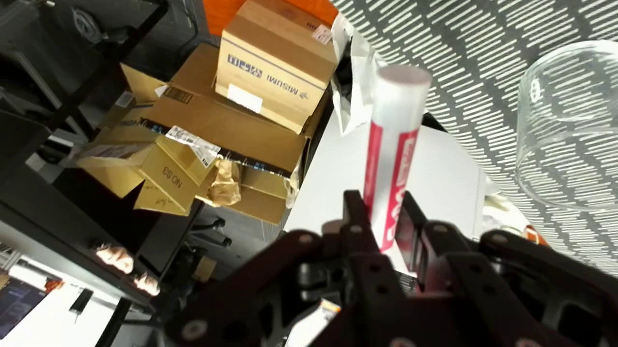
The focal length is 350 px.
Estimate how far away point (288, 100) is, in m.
0.97
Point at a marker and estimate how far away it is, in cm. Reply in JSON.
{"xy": [397, 129], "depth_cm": 11.7}
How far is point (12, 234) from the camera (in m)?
0.94
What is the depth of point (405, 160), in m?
0.13
